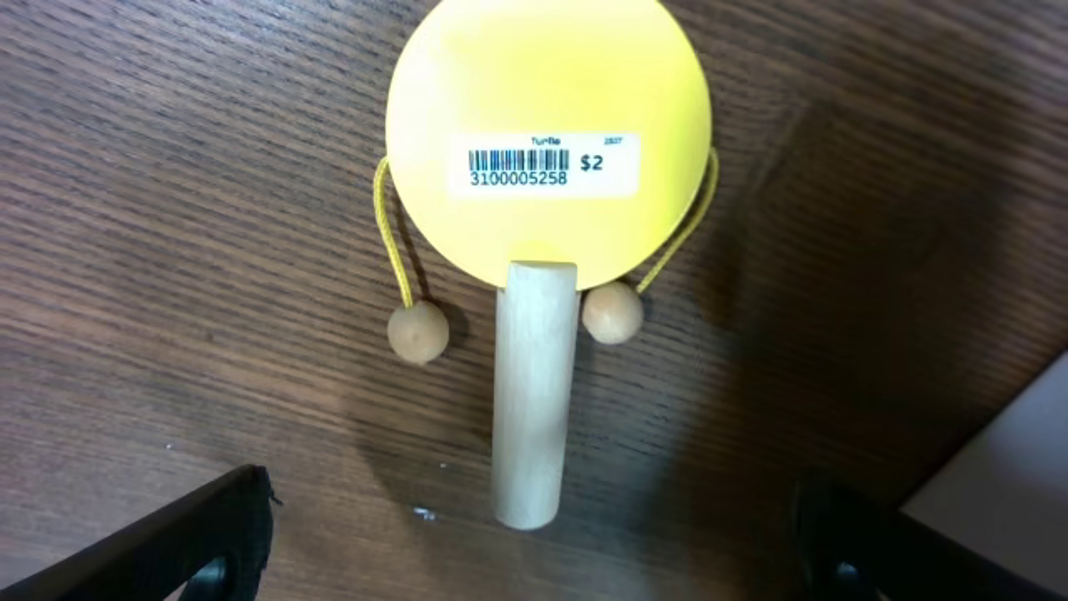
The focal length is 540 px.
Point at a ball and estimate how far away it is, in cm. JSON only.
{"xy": [613, 303], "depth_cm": 9.9}
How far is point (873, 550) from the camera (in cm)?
7.3
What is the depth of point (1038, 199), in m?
0.10
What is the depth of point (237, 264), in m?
0.10
